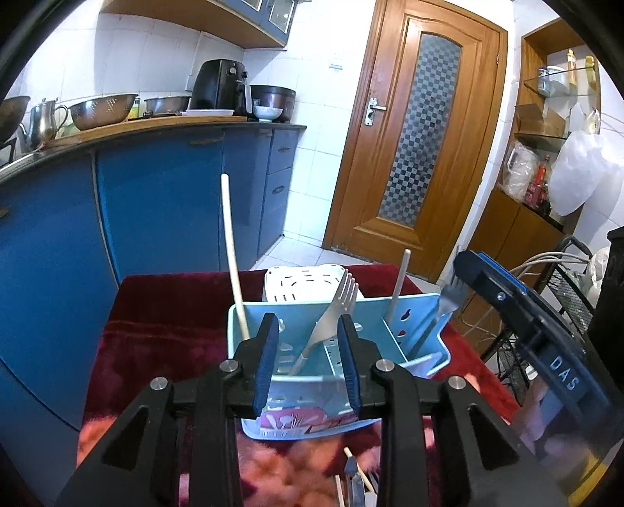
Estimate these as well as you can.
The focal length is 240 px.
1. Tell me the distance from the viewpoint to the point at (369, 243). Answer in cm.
It's roughly 159.1 centimeters from the lens.
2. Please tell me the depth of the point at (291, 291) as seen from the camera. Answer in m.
The camera is 0.266 meters from the point at (291, 291).
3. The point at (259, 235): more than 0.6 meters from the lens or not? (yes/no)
Yes
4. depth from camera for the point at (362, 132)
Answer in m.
Estimated at 1.260 meters.
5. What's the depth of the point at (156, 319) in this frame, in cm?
The point at (156, 319) sits about 28.2 centimeters away.
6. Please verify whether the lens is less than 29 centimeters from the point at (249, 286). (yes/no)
No
